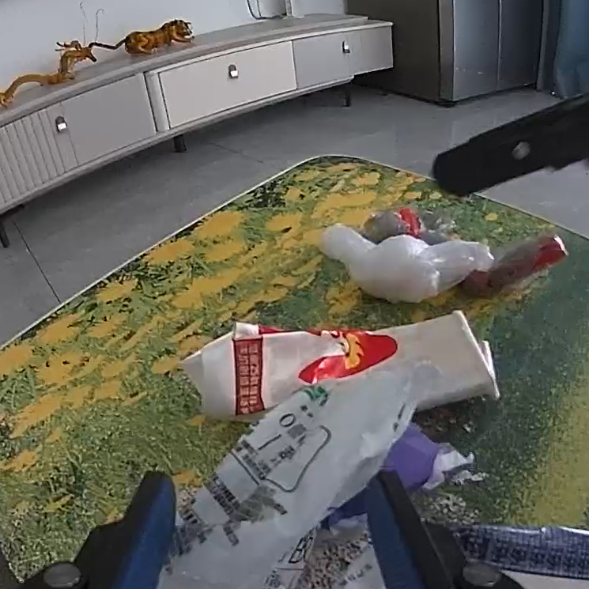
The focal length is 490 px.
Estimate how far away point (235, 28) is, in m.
1.637
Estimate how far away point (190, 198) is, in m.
1.404
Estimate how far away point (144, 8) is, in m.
1.416
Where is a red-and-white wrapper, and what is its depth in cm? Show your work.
Position in the image: (250, 369)
Edges: (186, 372), (491, 358)
Span in the image = sqrt((491 - 186)^2 + (372 - 358)^2) = 305 px
Actual span: about 12.2 cm
Depth = focal length * actual span / span in the image = 490 * 12.2 / 305 = 19.6 cm
